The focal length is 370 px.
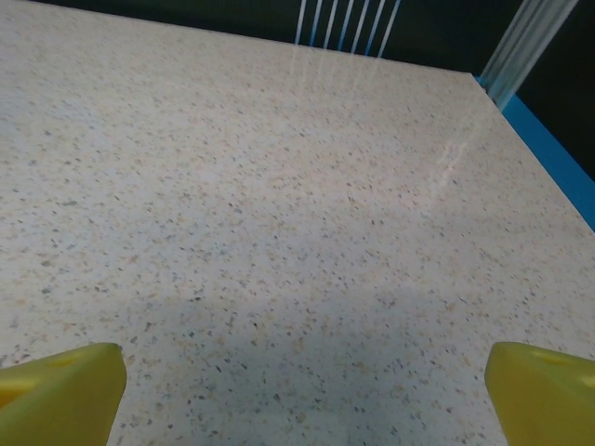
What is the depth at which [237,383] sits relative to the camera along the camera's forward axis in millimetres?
171

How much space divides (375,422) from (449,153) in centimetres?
25.6

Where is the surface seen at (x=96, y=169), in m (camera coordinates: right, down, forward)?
(-0.136, -0.038, 0.243)

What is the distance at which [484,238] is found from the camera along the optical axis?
0.271m

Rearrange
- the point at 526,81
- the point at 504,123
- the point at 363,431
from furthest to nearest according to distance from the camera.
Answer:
the point at 526,81 → the point at 504,123 → the point at 363,431

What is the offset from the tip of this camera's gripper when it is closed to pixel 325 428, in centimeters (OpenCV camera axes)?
(1.1, 5.8, 7.2)

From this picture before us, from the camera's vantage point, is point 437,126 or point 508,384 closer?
point 508,384

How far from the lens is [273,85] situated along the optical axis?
36.1 cm

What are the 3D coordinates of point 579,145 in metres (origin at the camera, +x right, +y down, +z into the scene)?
(0.309, -0.089, 0.396)

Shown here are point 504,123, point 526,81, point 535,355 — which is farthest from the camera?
point 526,81

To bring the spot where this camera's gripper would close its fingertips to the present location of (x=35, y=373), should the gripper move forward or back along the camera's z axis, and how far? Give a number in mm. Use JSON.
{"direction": "back", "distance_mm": 19}

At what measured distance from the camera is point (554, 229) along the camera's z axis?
29.4 centimetres

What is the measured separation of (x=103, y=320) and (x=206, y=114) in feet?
0.631

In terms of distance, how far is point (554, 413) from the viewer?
0.231 feet

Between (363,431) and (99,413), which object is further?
(363,431)

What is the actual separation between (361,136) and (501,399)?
27.3 centimetres

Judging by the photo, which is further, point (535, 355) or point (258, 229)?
point (258, 229)

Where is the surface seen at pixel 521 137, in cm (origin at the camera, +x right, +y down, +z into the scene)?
(25.3, -10.2, 41.1)

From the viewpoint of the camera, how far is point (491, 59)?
0.487m

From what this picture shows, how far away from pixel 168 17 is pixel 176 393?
42.5 cm

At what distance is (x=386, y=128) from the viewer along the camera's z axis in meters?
0.348

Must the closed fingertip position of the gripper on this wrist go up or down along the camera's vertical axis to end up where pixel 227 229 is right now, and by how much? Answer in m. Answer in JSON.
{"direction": "up", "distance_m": 0.033}

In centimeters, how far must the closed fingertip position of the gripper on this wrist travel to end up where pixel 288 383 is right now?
9.2

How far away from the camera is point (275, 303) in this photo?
202mm

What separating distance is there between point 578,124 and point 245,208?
391mm

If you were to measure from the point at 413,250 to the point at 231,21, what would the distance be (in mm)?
358

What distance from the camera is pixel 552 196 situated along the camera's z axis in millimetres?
325
